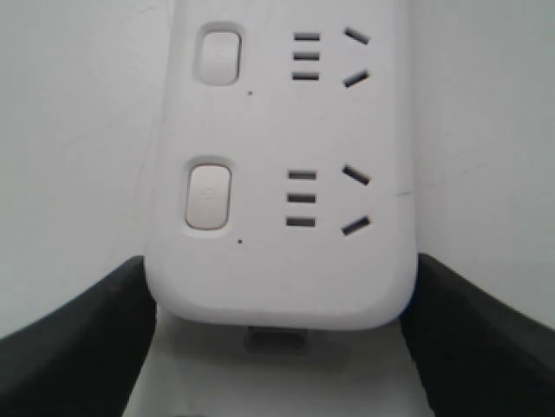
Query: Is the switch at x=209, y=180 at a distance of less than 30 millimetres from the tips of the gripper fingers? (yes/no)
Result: No.
